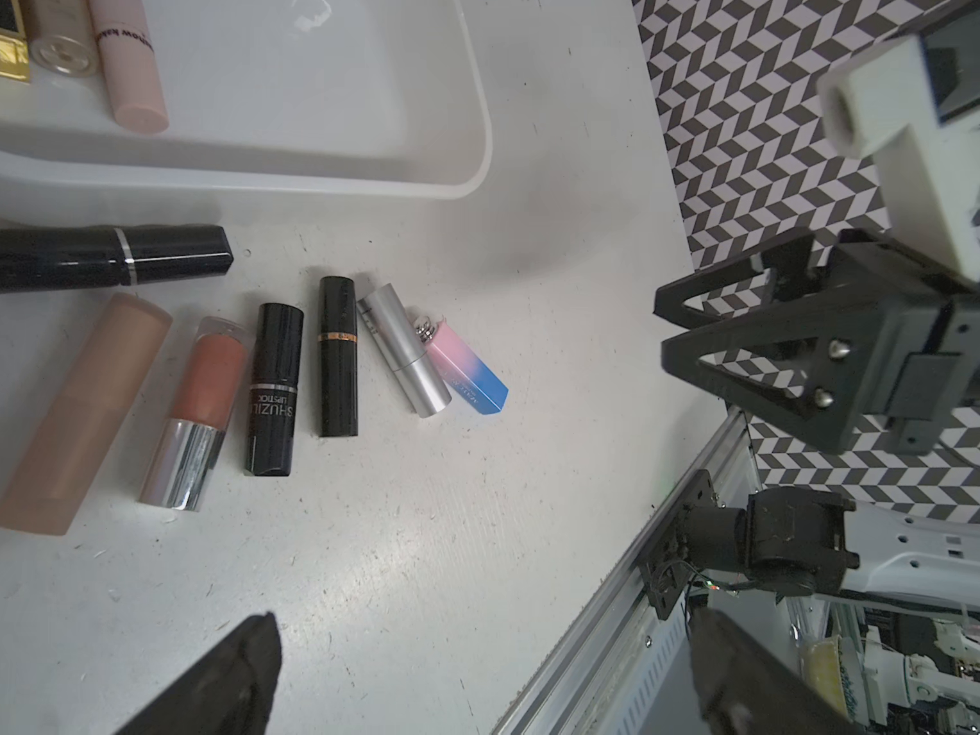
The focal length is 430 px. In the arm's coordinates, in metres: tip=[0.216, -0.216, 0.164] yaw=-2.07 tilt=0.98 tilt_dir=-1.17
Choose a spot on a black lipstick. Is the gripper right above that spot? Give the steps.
Black lipstick: pixel (103, 258)
Where the gripper would land: (248, 551)
Gap right in the picture ~ -0.071 m
Gap up in the picture ~ 0.108 m
Picture right, in the arm's axes = (cos(yaw), sin(yaw)) = (cos(-2.07), sin(-2.07)) = (-0.479, -0.878)
Picture up, in the arm's axes = (-sin(yaw), cos(yaw)) = (0.878, -0.479)
Move = gap right * picture right + gap up * picture up = -0.071 * (-0.479, -0.878) + 0.108 * (0.878, -0.479) = (0.129, 0.011) m
Target = tip + move = (0.216, -0.216) + (0.129, 0.011) = (0.345, -0.205) m
Distance to move = sqrt(0.129**2 + 0.011**2) = 0.129 m
Lined up (within 0.02 m)? 0.129 >= 0.02, so no
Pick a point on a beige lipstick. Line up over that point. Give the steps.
Beige lipstick: pixel (81, 412)
Where the gripper would land: (248, 551)
Gap right in the picture ~ -0.069 m
Gap up in the picture ~ 0.053 m
Picture right, in the arm's axes = (cos(yaw), sin(yaw)) = (cos(-2.07), sin(-2.07)) = (-0.479, -0.878)
Picture up, in the arm's axes = (-sin(yaw), cos(yaw)) = (0.878, -0.479)
Move = gap right * picture right + gap up * picture up = -0.069 * (-0.479, -0.878) + 0.053 * (0.878, -0.479) = (0.080, 0.035) m
Target = tip + move = (0.216, -0.216) + (0.080, 0.035) = (0.296, -0.181) m
Distance to move = sqrt(0.080**2 + 0.035**2) = 0.087 m
Lined up before moving (within 0.02 m)? 0.087 >= 0.02, so no
